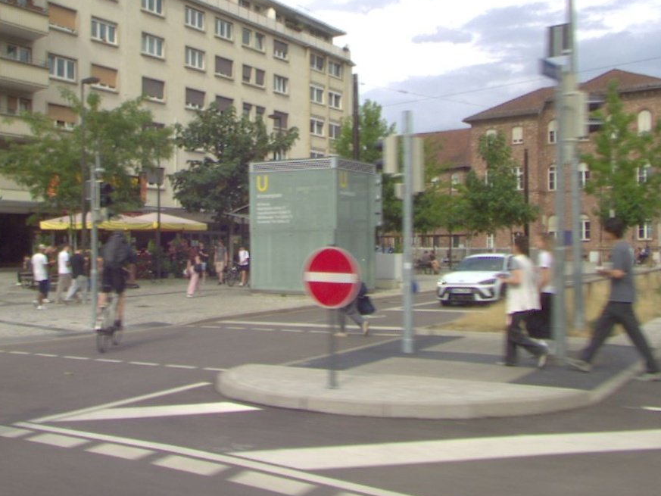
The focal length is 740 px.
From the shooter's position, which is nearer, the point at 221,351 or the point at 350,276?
the point at 350,276

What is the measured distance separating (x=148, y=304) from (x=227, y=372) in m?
14.3

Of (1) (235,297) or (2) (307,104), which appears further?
(2) (307,104)

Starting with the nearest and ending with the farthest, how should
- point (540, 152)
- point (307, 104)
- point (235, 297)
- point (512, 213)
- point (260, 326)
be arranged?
1. point (260, 326)
2. point (235, 297)
3. point (512, 213)
4. point (307, 104)
5. point (540, 152)

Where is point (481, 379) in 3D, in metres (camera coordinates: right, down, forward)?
(1.74, 1.49, 9.17)

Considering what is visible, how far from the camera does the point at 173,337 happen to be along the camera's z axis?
1416cm

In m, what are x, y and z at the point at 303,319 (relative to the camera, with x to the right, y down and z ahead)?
(-0.71, 1.65, 18.15)

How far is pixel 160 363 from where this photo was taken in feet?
34.2

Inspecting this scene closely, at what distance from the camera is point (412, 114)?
1153 cm

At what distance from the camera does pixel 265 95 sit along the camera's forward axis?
192 feet

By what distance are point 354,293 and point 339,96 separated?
206 ft

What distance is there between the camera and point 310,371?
29.7ft

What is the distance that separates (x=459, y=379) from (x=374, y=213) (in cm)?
1771

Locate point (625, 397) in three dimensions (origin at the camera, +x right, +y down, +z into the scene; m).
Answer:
(3.03, 1.50, 8.37)

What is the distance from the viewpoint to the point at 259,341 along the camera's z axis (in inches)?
526

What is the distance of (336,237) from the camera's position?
24.0 metres

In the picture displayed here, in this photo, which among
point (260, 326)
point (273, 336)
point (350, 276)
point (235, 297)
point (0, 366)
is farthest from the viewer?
point (235, 297)

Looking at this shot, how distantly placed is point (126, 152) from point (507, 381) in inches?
806

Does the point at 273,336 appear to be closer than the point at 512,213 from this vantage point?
Yes

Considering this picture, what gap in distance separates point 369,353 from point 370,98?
23.7 meters

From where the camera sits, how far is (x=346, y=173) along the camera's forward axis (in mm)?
24766

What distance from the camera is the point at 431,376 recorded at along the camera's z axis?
30.3ft

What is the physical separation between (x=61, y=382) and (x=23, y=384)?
0.46 m
